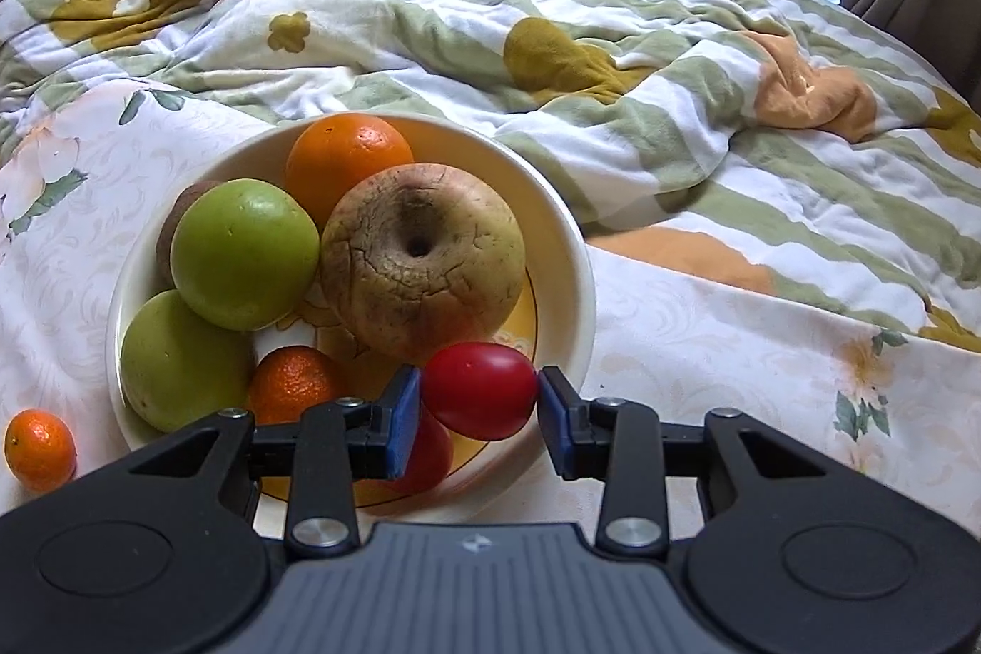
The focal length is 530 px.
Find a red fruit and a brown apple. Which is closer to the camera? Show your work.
Red fruit: pixel (481, 388), depth ≈ 12.8 cm
Brown apple: pixel (422, 249), depth ≈ 17.2 cm
Compare the depths: 12.8 < 17.2
Closer: red fruit
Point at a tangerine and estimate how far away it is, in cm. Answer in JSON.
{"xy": [342, 149], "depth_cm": 20.9}
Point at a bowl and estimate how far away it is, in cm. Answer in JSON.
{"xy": [548, 326], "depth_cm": 20.0}
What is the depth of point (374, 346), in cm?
17.1
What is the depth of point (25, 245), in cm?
24.7
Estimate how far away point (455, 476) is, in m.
0.165
